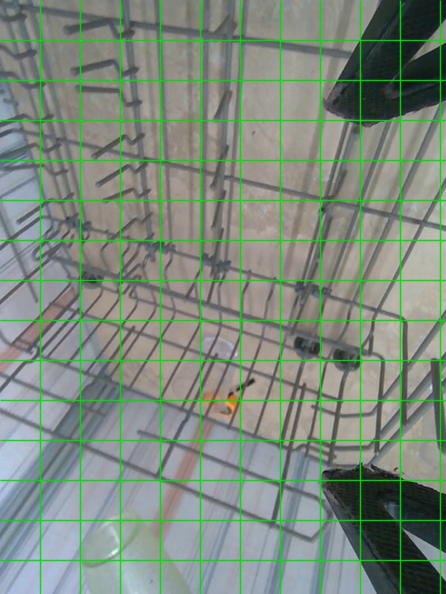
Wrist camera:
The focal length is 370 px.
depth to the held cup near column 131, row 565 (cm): 30.7
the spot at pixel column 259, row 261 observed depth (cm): 43.7
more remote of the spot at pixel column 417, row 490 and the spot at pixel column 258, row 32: spot at pixel column 258, row 32
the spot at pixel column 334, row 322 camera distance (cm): 45.6
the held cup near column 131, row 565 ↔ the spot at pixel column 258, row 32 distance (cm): 44.8
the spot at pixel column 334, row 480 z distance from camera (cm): 8.8
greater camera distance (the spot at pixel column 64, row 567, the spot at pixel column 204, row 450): spot at pixel column 204, row 450
